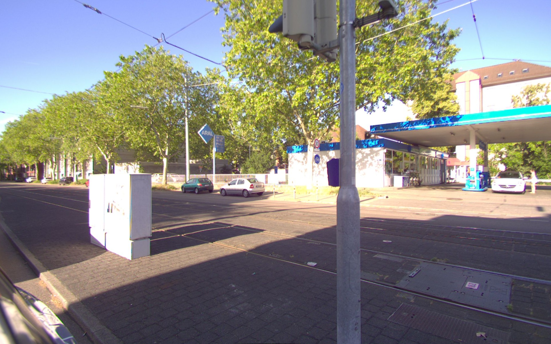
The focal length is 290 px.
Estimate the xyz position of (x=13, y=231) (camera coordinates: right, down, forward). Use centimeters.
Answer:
(-686, 155, 761)

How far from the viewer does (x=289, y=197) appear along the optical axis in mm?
19998

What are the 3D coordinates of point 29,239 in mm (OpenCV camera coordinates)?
(-5434, 1498, 6437)

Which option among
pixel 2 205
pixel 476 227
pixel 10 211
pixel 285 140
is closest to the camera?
pixel 476 227

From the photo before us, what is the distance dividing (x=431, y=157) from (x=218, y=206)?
101ft

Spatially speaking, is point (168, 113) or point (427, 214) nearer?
point (427, 214)

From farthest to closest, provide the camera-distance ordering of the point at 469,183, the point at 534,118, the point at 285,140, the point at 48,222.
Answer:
the point at 285,140, the point at 469,183, the point at 534,118, the point at 48,222

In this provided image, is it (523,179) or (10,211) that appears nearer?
(10,211)

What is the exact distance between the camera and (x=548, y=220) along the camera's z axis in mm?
9052

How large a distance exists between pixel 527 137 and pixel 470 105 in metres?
26.8

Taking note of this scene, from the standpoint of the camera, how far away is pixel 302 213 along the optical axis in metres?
10.2

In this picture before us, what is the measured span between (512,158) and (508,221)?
151ft

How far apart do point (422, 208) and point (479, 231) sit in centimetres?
689

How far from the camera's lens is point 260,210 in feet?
38.4

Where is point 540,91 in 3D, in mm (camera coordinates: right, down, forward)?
(39103, -11283, 41620)

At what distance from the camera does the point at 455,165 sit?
156ft

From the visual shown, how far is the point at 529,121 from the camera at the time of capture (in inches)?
724

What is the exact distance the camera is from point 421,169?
31.2 meters

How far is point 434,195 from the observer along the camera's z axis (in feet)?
58.5

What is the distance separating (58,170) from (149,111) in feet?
221

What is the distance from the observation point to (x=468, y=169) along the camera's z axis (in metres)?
49.3

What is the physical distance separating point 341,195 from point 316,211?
8.88m

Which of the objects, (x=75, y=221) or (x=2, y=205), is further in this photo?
(x=2, y=205)
